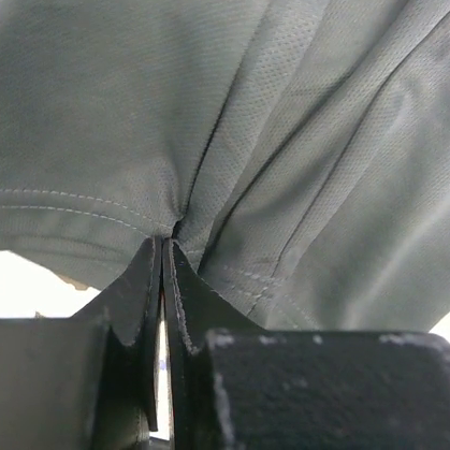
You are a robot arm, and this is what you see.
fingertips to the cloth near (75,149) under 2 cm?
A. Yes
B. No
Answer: B.
